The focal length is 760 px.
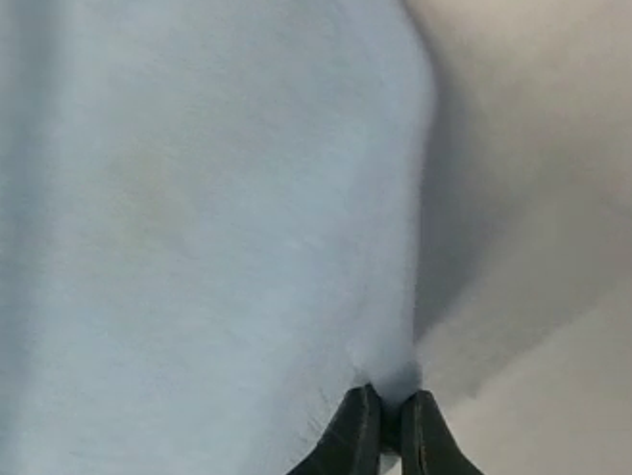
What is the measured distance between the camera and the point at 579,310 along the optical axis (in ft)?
0.62

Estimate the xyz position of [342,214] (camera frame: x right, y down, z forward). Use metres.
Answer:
(0.008, -0.006, 0.206)

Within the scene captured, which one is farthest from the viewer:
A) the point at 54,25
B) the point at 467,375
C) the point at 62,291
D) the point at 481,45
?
the point at 62,291

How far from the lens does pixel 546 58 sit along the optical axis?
0.18 metres

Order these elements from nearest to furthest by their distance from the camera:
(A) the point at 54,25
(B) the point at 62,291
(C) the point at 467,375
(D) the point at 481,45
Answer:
(D) the point at 481,45, (C) the point at 467,375, (A) the point at 54,25, (B) the point at 62,291

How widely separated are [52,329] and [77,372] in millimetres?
16

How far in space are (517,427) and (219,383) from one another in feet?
0.30

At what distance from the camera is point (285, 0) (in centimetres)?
19.8

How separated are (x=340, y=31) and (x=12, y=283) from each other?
137 millimetres

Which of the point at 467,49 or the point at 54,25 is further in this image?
the point at 54,25

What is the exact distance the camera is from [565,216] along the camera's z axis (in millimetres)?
184

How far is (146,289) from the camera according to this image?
23.6cm

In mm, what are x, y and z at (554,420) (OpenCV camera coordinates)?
(65, 50, 198)

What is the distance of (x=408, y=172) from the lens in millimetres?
196

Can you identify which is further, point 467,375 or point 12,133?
point 12,133

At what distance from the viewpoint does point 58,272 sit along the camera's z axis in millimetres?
247

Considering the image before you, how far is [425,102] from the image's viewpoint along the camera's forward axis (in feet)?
0.62

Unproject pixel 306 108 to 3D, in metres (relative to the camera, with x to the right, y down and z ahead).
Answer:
(-0.002, -0.033, 0.203)

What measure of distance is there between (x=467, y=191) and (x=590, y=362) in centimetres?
5.5

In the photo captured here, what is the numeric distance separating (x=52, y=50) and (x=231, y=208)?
0.07 m

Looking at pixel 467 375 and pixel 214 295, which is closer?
pixel 467 375

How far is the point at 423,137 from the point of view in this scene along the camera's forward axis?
193mm

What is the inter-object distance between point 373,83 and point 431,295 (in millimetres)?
57
